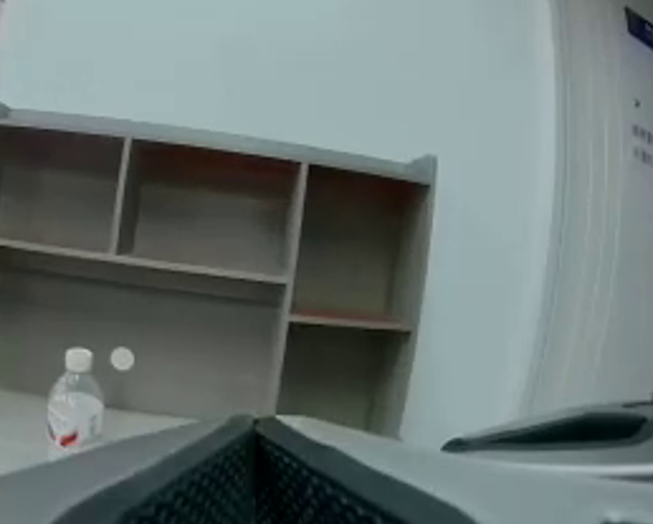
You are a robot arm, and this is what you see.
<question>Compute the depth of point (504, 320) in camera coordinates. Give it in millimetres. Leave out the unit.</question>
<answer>980</answer>
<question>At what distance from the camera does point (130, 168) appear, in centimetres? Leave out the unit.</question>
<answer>58.9</answer>
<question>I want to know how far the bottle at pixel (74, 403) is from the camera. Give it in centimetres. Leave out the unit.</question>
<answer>39.5</answer>
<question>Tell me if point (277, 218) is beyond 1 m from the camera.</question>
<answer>No.</answer>
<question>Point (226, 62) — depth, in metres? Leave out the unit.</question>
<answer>0.722</answer>
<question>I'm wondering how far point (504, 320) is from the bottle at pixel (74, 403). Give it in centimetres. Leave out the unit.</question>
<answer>96.7</answer>
